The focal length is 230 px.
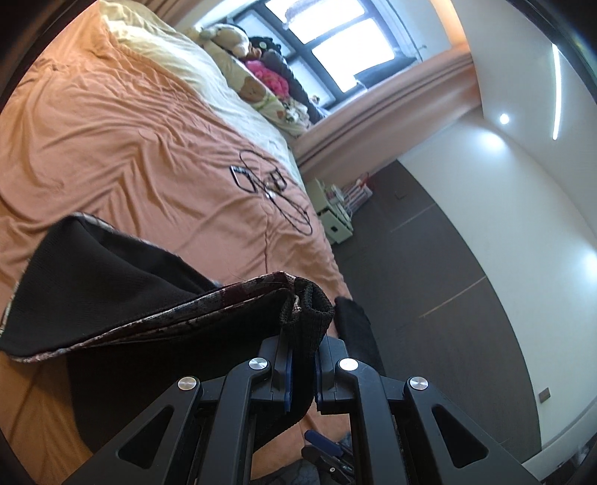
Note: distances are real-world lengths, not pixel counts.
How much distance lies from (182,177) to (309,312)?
46.2cm

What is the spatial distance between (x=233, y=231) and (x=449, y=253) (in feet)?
4.876

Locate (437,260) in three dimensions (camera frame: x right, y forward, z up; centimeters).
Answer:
(97.3, 140.5, -1.9)

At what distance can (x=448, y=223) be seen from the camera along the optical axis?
143.4cm

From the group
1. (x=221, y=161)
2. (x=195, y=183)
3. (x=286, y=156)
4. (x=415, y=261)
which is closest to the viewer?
(x=195, y=183)

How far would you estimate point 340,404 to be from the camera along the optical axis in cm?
6.3

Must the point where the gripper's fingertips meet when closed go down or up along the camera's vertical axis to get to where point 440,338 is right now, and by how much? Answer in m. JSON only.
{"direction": "down", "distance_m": 0.482}

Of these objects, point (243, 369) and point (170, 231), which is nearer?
point (243, 369)

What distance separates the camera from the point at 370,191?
1.832 m

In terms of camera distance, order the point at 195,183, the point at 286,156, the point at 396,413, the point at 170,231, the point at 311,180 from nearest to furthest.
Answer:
the point at 396,413 < the point at 170,231 < the point at 195,183 < the point at 286,156 < the point at 311,180

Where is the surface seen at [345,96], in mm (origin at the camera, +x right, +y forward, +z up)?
(517, 2055, 1812)

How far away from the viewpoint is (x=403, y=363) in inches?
50.65

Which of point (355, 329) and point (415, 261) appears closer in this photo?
point (355, 329)

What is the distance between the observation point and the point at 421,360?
4.000 feet

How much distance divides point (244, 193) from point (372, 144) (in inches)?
58.28

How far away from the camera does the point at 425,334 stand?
1278 mm

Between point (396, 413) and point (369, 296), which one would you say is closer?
point (396, 413)

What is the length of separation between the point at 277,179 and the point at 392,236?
117.0 centimetres

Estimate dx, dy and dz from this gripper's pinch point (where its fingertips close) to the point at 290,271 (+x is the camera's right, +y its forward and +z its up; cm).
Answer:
(-2.5, 47.5, -0.2)

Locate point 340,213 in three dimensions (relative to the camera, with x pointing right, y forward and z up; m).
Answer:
(0.315, 1.718, 0.344)

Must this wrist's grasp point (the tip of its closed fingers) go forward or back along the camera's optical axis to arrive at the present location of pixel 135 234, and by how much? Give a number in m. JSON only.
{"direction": "forward", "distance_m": 0.144}

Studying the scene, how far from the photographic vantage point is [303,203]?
91.8 centimetres

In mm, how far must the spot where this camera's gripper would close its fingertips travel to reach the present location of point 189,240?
313

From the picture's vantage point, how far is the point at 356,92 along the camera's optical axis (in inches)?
79.38

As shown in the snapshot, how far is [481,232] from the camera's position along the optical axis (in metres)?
1.258

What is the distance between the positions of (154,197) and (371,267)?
158.0 cm

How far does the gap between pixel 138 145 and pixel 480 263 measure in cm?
180.7
